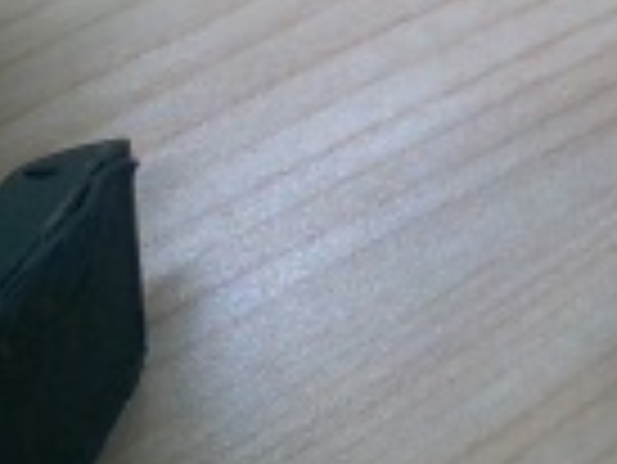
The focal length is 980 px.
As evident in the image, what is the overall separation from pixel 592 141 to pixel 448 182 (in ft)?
0.060

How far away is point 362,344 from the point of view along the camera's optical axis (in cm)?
10.5

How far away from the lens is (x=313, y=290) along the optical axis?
10.8 cm

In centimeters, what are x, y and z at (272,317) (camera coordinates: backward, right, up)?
(-10.7, -0.4, -0.9)

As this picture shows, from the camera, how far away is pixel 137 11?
4.95 inches

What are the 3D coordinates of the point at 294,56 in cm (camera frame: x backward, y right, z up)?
(-12.2, -0.2, 2.2)

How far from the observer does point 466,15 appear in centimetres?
12.3

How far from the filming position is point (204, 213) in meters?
0.113

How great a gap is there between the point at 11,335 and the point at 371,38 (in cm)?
6.9

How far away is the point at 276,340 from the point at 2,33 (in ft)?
0.179

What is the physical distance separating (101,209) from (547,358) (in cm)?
5.0

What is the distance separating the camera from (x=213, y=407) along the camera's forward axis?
10.3 centimetres

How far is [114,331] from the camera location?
8.5cm

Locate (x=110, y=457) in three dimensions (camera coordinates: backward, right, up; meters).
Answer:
(-0.102, -0.020, -0.022)

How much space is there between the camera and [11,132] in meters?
0.119

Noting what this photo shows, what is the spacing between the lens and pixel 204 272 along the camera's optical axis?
110mm

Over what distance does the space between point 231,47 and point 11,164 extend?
3.0cm
